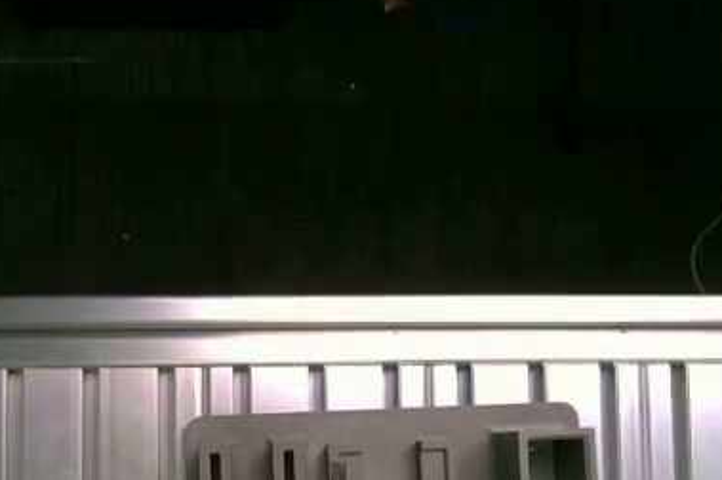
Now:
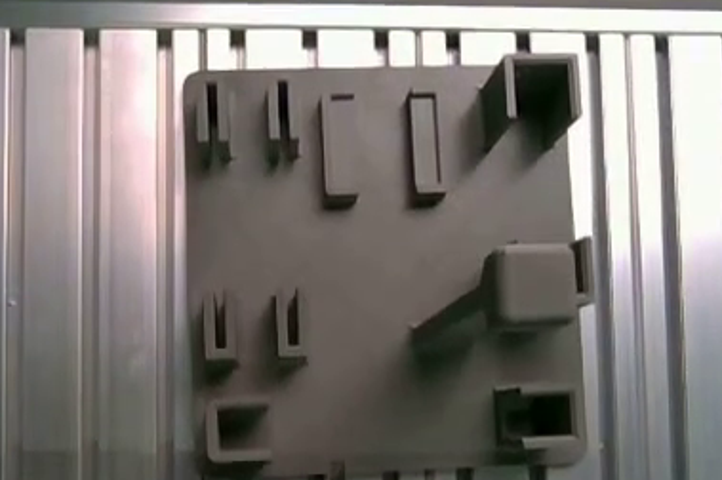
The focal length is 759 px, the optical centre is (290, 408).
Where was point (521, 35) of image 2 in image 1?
[534, 365]
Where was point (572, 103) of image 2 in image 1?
[587, 477]
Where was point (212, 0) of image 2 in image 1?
[215, 336]
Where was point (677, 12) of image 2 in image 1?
[693, 337]
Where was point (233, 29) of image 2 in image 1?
[236, 366]
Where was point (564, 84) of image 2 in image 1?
[579, 454]
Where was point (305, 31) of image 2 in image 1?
[312, 367]
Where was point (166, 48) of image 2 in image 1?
[168, 380]
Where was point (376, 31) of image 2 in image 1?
[385, 365]
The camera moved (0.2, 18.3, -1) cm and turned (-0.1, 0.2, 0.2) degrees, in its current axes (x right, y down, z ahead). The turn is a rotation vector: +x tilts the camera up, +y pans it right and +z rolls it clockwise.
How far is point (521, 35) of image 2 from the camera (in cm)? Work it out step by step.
Same point in image 1: (534, 365)
Lens distortion: small
Without the rotation = (534, 365) rotated by (0.1, -0.2, -0.2) degrees = (531, 363)
Shift in y = 363 - 35 = 328 px
Pixels from centre = 363 - 408 = -45 px
Depth = (focal length * move down - pixels from centre * move ahead) / shift = (759 * 18.3 - (-45) * (-1)) / 328 = (13889.7 - 45) / 328 = 13844.7 / 328 = 42.2 cm
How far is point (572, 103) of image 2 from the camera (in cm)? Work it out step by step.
Same point in image 1: (587, 477)
Lens distortion: small
Without the rotation = (587, 477) rotated by (0.1, -0.2, -0.2) degrees = (584, 475)
Shift in y = 475 - 103 = 372 px
Pixels from centre = 475 - 408 = 67 px
Depth = (focal length * move down - pixels from centre * move ahead) / shift = (759 * 18.3 - 67 * (-1)) / 372 = (13889.7 - (-67)) / 372 = 13956.7 / 372 = 37.5 cm
